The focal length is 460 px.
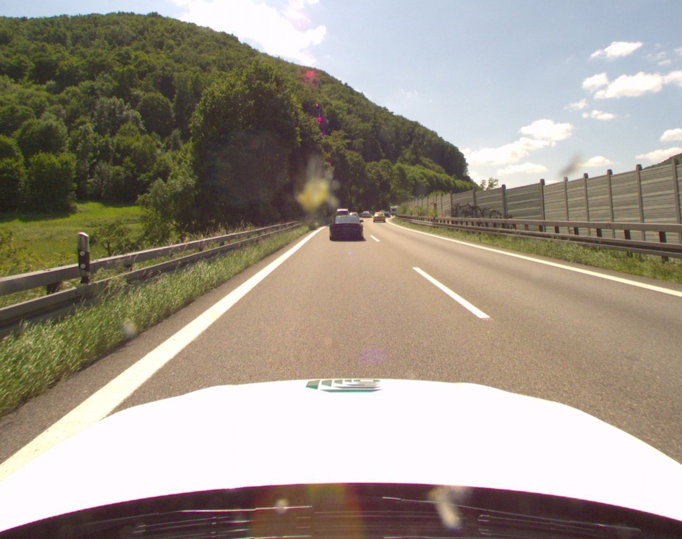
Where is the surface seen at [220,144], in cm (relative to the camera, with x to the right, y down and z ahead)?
(-1239, -1261, 4543)

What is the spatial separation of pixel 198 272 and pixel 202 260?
37.1 inches

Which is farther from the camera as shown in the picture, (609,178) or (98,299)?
(609,178)

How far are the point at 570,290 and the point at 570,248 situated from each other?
6002 mm

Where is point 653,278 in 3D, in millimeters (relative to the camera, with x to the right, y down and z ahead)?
(6792, 157, 10095)

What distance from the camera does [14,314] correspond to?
4.45m

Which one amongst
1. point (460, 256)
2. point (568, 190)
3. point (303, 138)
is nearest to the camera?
point (460, 256)

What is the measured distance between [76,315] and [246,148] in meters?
37.6

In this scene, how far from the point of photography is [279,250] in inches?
750

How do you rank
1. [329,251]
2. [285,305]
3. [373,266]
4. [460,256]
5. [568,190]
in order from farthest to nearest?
[568,190]
[329,251]
[460,256]
[373,266]
[285,305]

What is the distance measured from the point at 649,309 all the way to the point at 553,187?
2094cm

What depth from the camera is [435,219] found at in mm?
39793

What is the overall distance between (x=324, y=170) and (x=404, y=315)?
66.1m

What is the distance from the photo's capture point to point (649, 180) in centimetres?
1778

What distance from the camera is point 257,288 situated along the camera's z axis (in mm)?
9188

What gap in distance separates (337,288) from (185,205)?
3410 centimetres

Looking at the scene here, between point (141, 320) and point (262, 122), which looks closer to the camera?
point (141, 320)

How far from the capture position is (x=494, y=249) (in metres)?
18.0

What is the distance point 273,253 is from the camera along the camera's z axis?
57.2ft

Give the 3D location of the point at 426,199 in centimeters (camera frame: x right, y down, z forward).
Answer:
(981, -802, 5183)

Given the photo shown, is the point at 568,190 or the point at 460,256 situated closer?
the point at 460,256

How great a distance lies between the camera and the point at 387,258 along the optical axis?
14905 mm

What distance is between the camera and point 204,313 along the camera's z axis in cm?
743
